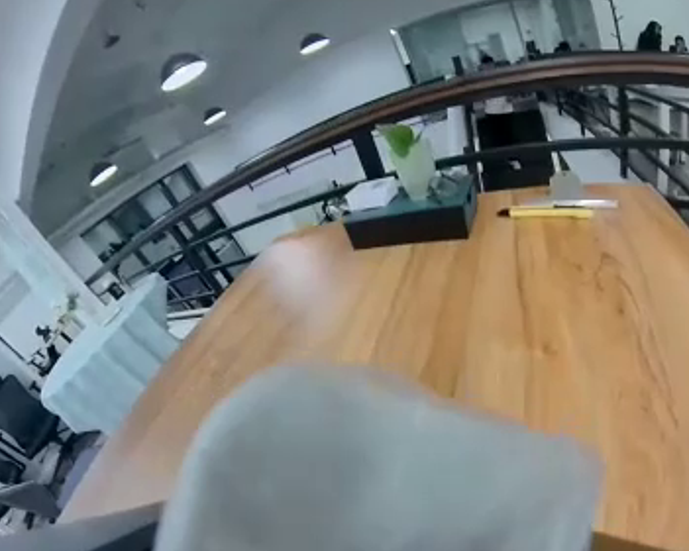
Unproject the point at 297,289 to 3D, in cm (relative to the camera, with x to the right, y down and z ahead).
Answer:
(-9.9, 2.7, 62.5)

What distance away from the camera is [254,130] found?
6.127 metres

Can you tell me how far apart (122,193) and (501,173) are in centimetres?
612.6

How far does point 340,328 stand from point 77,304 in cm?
176.6

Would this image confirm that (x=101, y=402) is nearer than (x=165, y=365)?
No

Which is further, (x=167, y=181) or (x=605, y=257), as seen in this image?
(x=167, y=181)

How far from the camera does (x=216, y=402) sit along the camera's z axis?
42.4 centimetres

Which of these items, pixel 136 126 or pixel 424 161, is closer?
pixel 424 161

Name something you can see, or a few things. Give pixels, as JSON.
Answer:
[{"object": "soft white packet", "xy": [360, 534]}]

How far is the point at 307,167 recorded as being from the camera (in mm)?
6470

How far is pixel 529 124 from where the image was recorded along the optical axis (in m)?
4.260

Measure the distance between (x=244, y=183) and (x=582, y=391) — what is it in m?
1.328

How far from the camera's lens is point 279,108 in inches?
226.29

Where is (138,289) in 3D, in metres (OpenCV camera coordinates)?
(-1.218, 0.024, 1.574)

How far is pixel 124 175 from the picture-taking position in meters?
4.623

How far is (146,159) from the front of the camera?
4847mm

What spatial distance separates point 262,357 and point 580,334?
1.499ft

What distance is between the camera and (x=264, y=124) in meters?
6.007
